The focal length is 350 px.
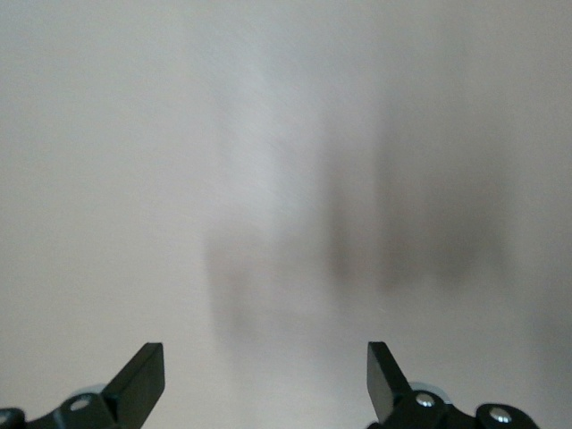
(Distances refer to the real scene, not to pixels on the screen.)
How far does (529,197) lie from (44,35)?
0.288m

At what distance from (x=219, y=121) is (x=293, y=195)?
59 mm

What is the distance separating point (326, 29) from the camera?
18.3 cm

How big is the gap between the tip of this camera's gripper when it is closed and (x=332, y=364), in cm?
6.4

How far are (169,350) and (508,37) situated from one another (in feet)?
0.858

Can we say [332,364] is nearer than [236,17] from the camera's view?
No

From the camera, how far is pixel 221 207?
203 mm

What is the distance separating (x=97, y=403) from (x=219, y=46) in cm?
17.5

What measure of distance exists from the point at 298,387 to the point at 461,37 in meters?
0.218

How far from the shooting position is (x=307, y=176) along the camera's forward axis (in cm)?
19.5

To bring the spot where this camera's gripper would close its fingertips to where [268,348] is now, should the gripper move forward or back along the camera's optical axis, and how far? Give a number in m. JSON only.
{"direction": "forward", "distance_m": 0.048}

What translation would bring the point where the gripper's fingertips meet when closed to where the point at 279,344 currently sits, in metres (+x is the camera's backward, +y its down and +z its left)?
(-0.047, 0.015, -0.005)

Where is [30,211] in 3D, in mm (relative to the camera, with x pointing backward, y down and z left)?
(-217, -4, 163)

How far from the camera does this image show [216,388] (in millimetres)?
220

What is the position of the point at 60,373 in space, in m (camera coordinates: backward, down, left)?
(-0.231, 0.104, 0.154)

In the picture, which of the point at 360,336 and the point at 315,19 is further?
the point at 360,336

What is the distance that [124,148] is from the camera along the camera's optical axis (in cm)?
20.4

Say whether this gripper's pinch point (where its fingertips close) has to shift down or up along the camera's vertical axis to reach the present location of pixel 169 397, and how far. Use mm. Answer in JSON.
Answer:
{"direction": "down", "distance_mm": 55}

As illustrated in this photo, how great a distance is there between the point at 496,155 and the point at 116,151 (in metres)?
0.214

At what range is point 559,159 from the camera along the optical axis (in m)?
0.180

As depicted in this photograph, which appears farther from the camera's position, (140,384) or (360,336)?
(360,336)

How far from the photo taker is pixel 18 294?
0.743ft

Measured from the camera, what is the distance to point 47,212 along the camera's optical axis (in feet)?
0.708

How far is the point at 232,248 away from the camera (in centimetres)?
20.6

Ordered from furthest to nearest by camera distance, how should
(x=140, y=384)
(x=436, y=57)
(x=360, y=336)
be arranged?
1. (x=360, y=336)
2. (x=436, y=57)
3. (x=140, y=384)

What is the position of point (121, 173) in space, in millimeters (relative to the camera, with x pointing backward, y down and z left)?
(-207, -27, 101)

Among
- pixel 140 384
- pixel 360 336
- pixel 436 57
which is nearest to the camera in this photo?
pixel 140 384
